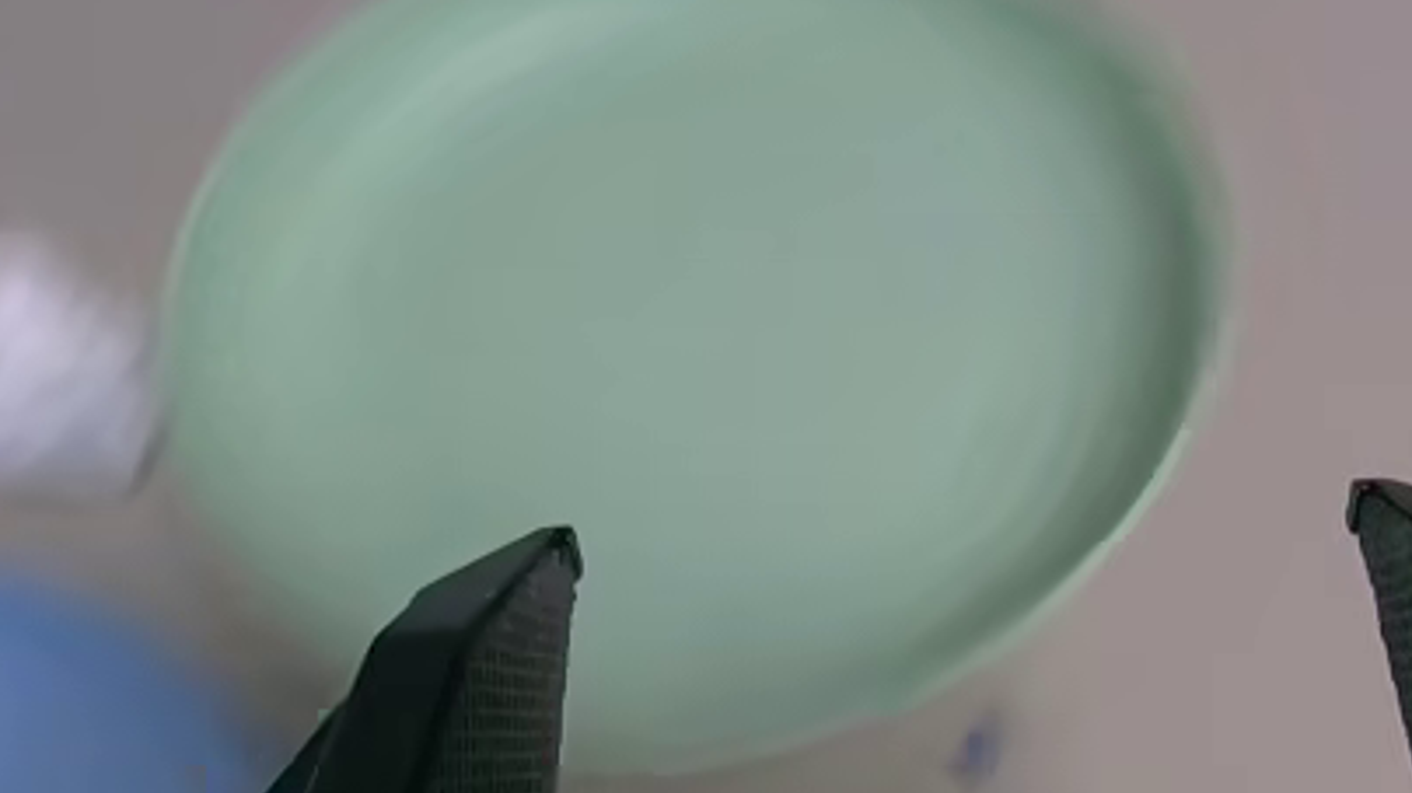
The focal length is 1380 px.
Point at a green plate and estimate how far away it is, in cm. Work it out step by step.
Location: (704, 312)
Edge pixels: (299, 626), (1076, 16)
Size in the image = √((1076 − 299)² + (626 − 16)²) = 988 px
True size ≈ 18.7 cm
Distance = focal length × true size / size in the image = 1380 × 18.7 / 988 = 26.1 cm
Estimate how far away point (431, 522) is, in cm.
24.1
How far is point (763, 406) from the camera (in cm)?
25.4
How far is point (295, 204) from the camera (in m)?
0.27
